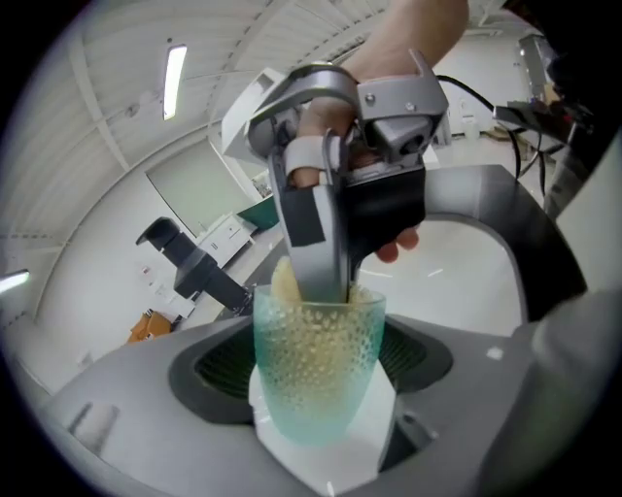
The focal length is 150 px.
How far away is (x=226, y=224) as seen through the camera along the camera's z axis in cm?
245.2

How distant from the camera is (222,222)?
7.814 feet

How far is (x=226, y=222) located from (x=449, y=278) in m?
2.964

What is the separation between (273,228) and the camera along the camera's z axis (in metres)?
2.984

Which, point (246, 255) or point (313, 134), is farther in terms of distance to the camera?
point (246, 255)

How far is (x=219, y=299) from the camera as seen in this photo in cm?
18.9

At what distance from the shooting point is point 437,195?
0.647 ft

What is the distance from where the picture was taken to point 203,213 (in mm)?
2569

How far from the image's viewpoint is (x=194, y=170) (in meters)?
2.345

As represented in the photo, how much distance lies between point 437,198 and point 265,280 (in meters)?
0.331

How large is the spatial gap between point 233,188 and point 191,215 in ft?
3.649

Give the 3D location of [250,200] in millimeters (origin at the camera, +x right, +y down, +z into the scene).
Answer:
(-1591, -1138, 3348)

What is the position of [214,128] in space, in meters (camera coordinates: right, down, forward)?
(-2.297, -2.704, 2.398)

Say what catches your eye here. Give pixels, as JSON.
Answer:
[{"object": "translucent teal dimpled plastic cup", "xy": [316, 374]}]

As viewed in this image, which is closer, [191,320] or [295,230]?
[295,230]

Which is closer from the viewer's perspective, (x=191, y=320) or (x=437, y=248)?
(x=437, y=248)

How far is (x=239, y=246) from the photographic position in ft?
8.672

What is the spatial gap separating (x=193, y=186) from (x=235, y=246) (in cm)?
157.7
